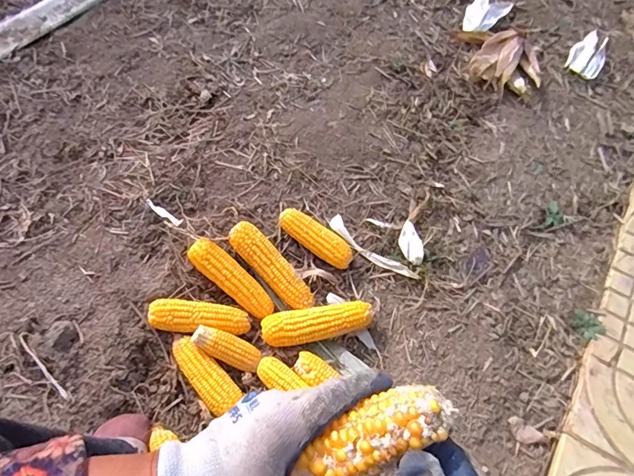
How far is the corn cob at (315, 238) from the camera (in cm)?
81.7
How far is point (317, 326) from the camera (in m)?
0.723
